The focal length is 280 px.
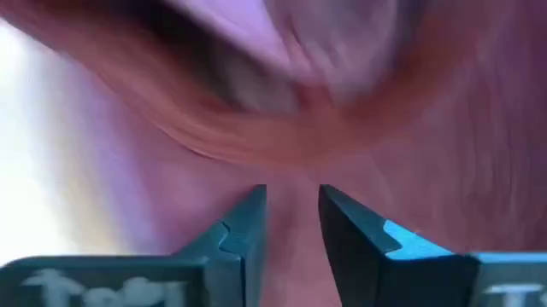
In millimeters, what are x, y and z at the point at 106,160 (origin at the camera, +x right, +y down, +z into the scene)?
(-74, 3, 123)

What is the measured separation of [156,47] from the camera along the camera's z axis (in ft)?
0.403

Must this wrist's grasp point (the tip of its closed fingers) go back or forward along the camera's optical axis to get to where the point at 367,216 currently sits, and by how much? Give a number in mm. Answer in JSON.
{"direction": "back", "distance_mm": 32}

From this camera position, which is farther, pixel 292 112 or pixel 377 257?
pixel 292 112

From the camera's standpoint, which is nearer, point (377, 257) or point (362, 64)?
point (377, 257)

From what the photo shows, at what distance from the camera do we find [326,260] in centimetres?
12.3

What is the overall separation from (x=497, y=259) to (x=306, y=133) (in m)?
0.096

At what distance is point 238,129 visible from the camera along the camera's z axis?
0.408 ft

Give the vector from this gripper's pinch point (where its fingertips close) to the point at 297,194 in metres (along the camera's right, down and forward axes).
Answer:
(0.001, 0.000, 0.015)

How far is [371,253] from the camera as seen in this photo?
0.064 m

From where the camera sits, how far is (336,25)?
12.8 centimetres

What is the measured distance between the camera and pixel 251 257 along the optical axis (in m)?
0.067

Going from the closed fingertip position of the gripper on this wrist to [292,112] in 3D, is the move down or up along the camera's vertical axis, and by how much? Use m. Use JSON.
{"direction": "up", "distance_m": 0.038}

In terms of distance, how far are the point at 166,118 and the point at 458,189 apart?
0.445ft

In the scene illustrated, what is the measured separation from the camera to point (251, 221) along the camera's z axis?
7.3 cm

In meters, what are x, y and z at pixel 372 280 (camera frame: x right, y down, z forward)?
(0.023, 0.029, 0.064)

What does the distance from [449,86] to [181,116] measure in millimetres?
123

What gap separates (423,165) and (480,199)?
31mm

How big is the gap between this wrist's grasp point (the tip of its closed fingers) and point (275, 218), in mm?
20

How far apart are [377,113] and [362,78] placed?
0.018 m

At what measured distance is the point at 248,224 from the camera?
2.80 inches

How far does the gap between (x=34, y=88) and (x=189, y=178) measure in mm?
83

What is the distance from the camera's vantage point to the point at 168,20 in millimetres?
122

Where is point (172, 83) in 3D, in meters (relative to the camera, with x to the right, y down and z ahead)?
(-0.045, -0.032, 0.123)
